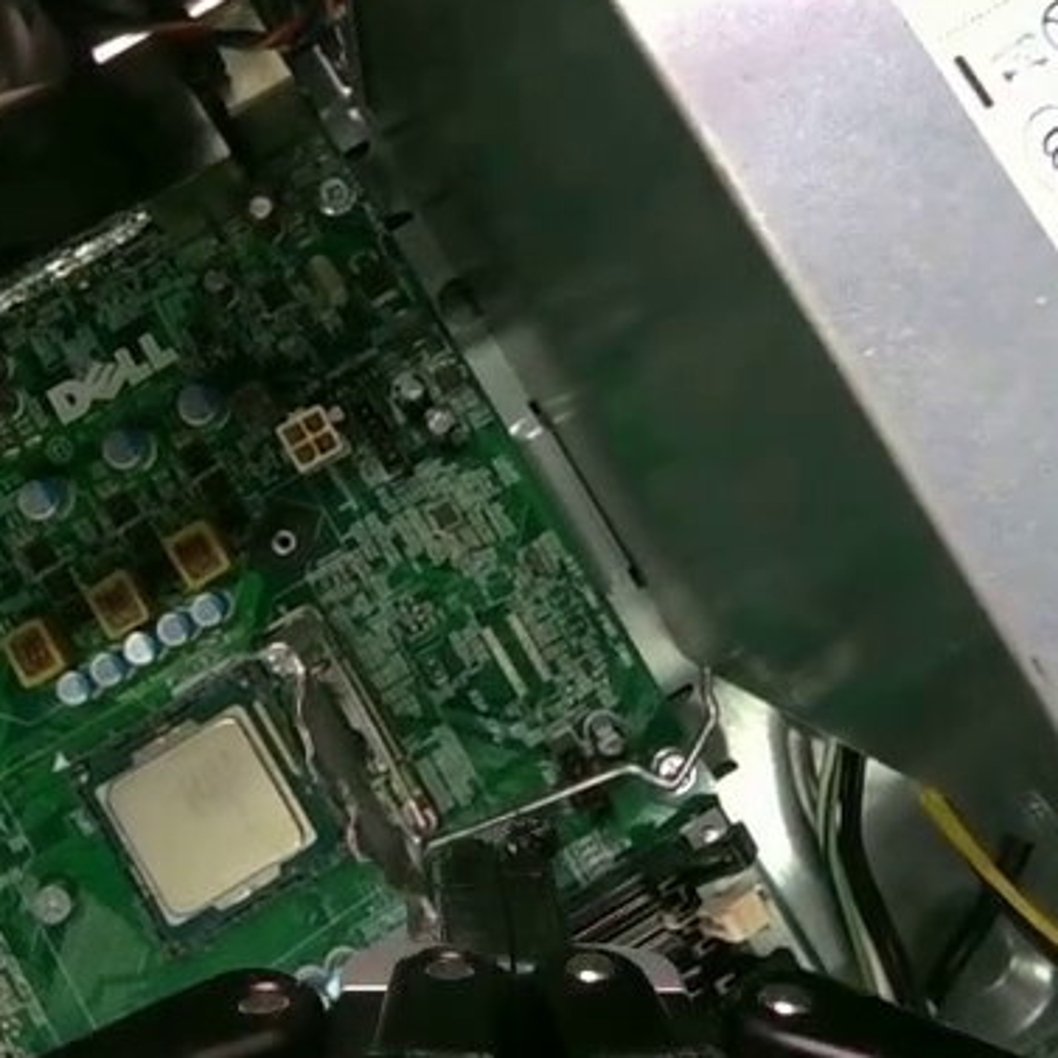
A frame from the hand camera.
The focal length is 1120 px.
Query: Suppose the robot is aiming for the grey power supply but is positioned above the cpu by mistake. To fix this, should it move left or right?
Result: right
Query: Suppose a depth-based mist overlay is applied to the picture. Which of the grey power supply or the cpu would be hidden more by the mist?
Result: the cpu
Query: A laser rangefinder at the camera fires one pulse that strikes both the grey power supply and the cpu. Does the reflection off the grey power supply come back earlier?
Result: yes
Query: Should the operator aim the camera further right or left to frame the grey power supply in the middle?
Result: right
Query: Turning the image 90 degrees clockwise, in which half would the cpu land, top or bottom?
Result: top
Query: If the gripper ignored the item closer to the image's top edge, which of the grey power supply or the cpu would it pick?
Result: the cpu
